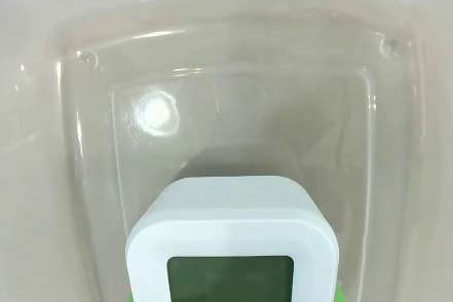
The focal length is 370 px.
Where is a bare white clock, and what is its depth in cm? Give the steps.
Position in the image: (230, 299)
Endpoints: (134, 301), (333, 297)
Apparent size = sqrt((333 - 134)^2 + (301 - 297)^2) = 199 px
True size ≈ 6.0 cm
Depth = focal length * true size / apparent size = 370 * 6.0 / 199 = 11.2 cm
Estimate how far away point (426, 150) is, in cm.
15.0
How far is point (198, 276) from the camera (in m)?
0.106
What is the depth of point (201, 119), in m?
0.155
